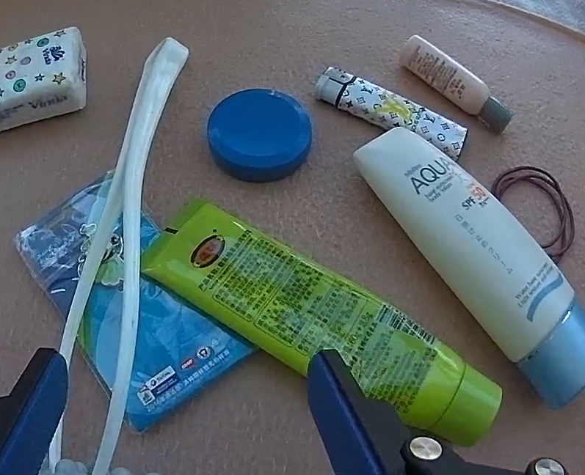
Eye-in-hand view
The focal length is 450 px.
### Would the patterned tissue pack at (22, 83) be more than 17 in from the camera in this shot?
No.

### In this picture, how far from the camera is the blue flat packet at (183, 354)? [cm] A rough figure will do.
From the lens, the blue flat packet at (183, 354) is about 17 cm away.

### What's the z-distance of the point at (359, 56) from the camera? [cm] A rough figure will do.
The point at (359, 56) has a depth from the camera of 25 cm.

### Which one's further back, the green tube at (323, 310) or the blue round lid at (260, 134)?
Comparing how far the green tube at (323, 310) and the blue round lid at (260, 134) are from the camera, the farther is the blue round lid.

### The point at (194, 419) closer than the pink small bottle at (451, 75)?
Yes.

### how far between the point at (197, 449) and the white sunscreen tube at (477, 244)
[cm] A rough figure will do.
The distance from the point at (197, 449) to the white sunscreen tube at (477, 244) is 14 cm.

